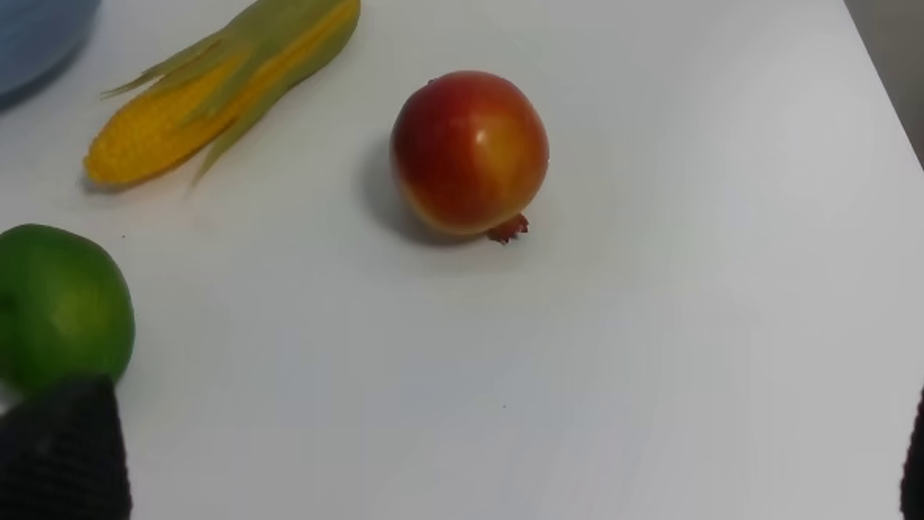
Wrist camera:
If someone wants the gripper to touch the yellow corn cob, which way, left or right, should they move it in the camera's view?
(A) right
(B) left
(B) left
Is it false that the yellow corn cob sits right of the photo's centre?
(A) yes
(B) no
(A) yes
